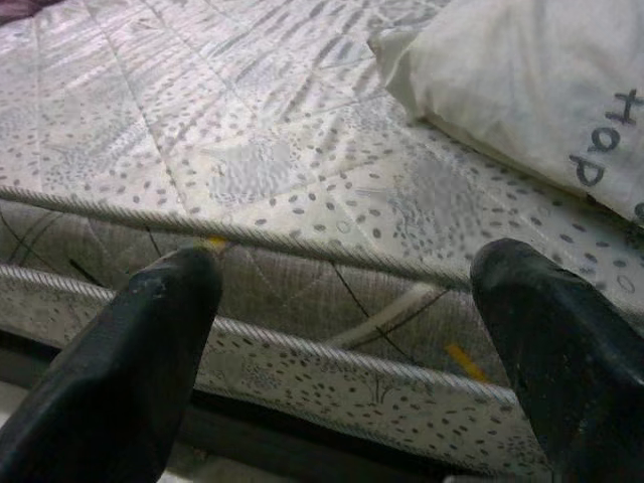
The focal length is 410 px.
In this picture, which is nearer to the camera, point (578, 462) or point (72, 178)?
point (578, 462)

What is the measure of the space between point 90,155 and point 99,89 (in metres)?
0.156

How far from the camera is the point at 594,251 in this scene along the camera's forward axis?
259 millimetres

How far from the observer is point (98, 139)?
392mm

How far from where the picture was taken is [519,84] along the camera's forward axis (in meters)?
0.266

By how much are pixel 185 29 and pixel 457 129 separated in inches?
19.36

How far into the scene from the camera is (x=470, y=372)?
0.864 ft

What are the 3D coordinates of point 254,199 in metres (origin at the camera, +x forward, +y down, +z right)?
(0.310, -0.030, -0.054)

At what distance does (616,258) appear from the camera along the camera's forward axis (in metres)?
0.254

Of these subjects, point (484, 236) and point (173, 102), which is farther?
point (173, 102)

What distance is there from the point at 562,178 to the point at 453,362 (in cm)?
13.8

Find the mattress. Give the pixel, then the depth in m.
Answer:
(302, 333), 0.289 m

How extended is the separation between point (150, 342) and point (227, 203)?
0.252m

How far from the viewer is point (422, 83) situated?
32.8cm

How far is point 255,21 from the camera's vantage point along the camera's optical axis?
640 millimetres

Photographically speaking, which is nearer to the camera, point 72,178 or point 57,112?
point 72,178

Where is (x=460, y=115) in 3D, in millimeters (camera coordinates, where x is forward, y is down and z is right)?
(309, -94, 102)

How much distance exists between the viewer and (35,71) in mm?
538
